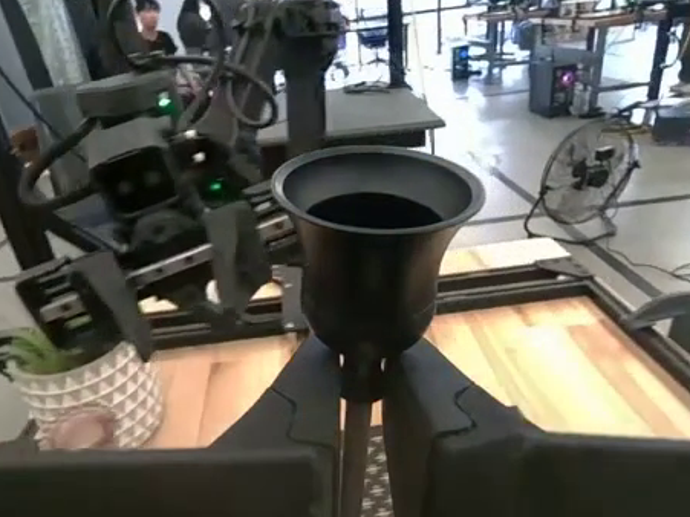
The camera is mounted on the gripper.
Which one is farther, camera-wise: the surface at (x=403, y=294) or the surface at (x=210, y=143)?
A: the surface at (x=210, y=143) B: the surface at (x=403, y=294)
A
Need depth of the black holder at (x=374, y=243) from the camera.
A: 2.5 cm B: 7.5 cm C: 4.3 cm D: 13.2 cm
B
In this photo, does the surface at (x=19, y=338) lie less than 28 cm from the point the shot was taken from?
A: Yes B: No
B
How far off is the surface at (x=253, y=384) from whoever took this picture?
A: 31.3 cm B: 60.1 cm C: 115.5 cm
B
Tell me the depth offset from the surface at (x=398, y=418) to the surface at (x=615, y=303).
A: 59.5 cm B: 109.8 cm
A
Along the viewing direction, how far away is the surface at (x=531, y=188)?
A: 1223.7 cm B: 636.6 cm C: 2352.5 cm D: 331.1 cm
D
